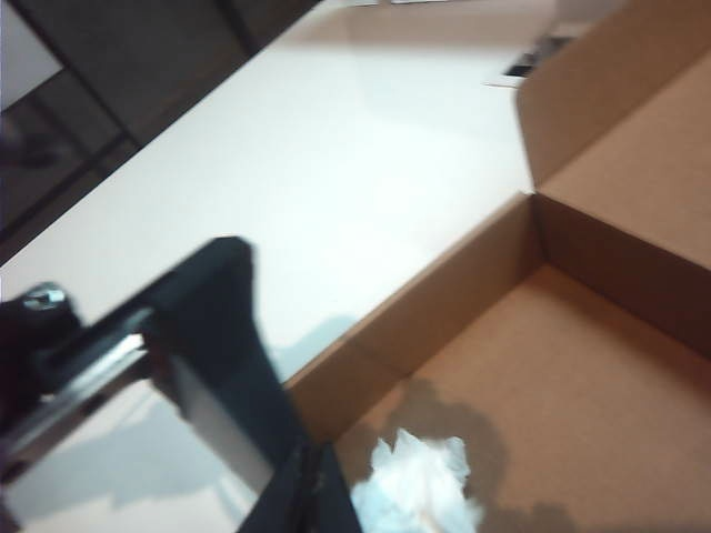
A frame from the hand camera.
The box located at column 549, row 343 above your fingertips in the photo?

yes

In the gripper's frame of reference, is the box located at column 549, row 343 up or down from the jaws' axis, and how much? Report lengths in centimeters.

down 10.2 centimetres

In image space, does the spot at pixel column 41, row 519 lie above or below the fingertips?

below

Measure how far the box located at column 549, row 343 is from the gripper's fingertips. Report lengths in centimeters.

~21.6 centimetres

